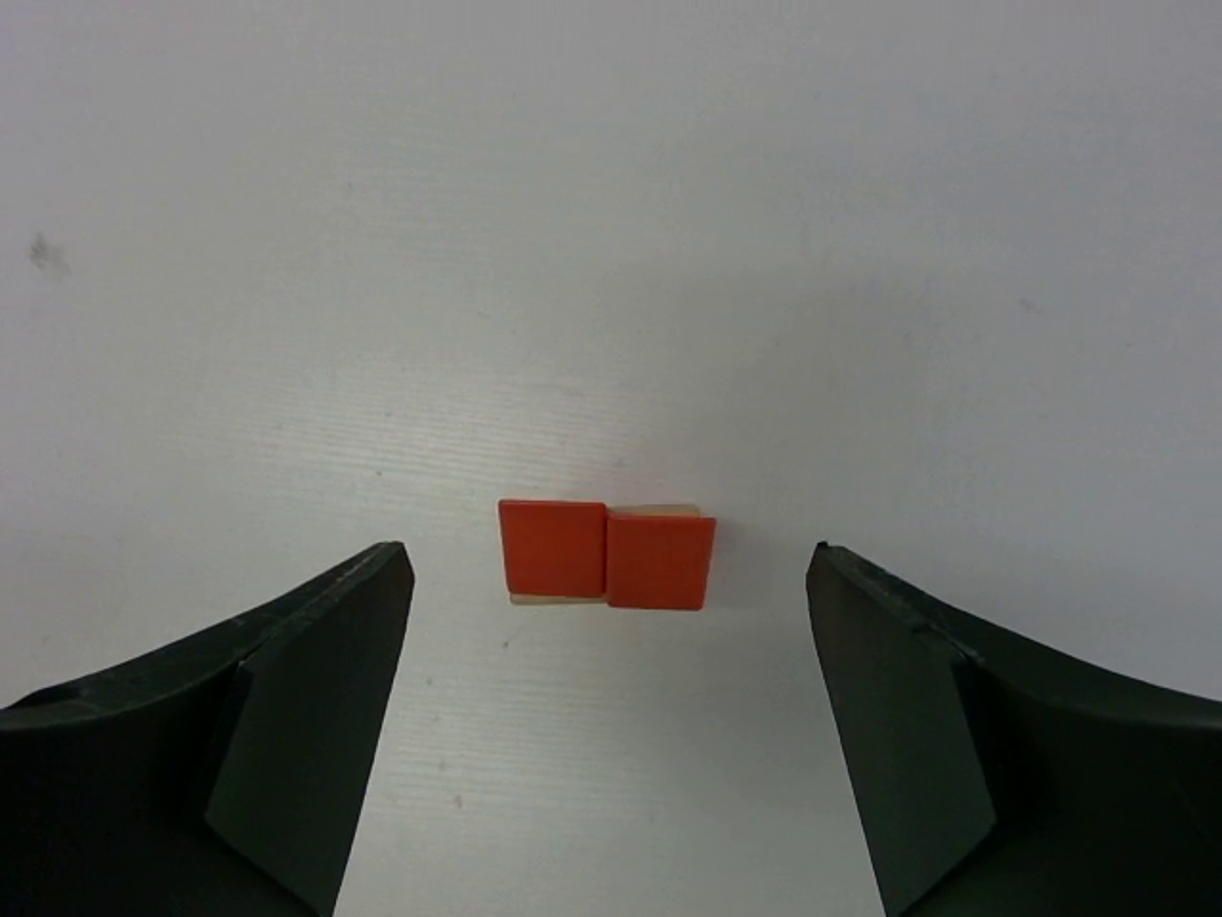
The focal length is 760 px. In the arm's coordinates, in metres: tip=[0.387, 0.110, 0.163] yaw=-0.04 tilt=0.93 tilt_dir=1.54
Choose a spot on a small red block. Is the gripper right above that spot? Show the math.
Small red block: at (554, 539)
Where the gripper would land: (610, 547)
Error right in the image: about -0.016 m
Error up in the image: about 0.002 m
Image right, in the arm's axes = (cos(yaw), sin(yaw)) = (cos(-0.04), sin(-0.04)) = (0.999, -0.040)
Image up, in the arm's axes = (-sin(yaw), cos(yaw)) = (0.040, 0.999)
Move = error right * image right + error up * image up = -0.016 * (0.999, -0.040) + 0.002 * (0.040, 0.999) = (-0.016, 0.003) m
Goal = tip + move = (0.387, 0.110) + (-0.016, 0.003) = (0.371, 0.113) m
Distance to move = sqrt((-0.016)^2 + 0.003^2) = 0.016 m
Lined up (within 0.02 m)? 0.016 < 0.02, so yes
